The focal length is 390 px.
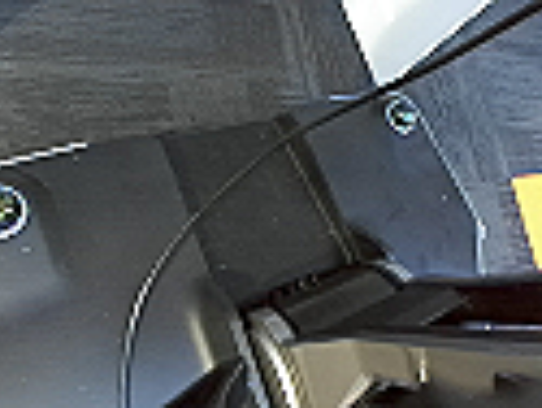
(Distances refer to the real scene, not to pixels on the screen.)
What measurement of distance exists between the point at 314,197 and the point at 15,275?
0.354 m

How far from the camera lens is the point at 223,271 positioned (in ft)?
1.525

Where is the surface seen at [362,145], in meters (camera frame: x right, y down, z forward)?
(0.136, -0.087, 0.574)

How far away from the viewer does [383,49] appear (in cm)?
86.5

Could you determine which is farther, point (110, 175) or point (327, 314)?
point (110, 175)

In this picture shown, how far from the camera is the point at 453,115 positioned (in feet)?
3.521

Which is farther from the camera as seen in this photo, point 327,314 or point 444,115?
point 444,115

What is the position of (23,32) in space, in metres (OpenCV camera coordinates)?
(-0.432, -0.301, 0.714)

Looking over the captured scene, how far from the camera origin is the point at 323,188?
536 millimetres

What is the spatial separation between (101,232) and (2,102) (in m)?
0.418

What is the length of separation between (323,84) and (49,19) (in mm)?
562

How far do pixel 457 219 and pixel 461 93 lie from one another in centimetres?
69.7

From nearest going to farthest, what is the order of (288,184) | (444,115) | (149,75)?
(288,184) < (149,75) < (444,115)

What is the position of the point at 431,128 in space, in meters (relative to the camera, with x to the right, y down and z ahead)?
(0.433, -0.205, 1.028)

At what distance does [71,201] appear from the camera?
420 millimetres

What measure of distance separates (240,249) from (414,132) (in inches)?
13.58

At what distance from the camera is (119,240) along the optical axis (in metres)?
0.421

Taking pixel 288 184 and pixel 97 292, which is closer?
pixel 97 292

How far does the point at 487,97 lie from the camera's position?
1.152 m

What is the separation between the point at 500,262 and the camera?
99.7 centimetres

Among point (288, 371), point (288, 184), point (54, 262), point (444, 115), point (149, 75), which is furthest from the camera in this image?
point (444, 115)

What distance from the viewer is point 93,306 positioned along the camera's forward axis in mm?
389

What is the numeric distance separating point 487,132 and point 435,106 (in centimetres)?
19.9
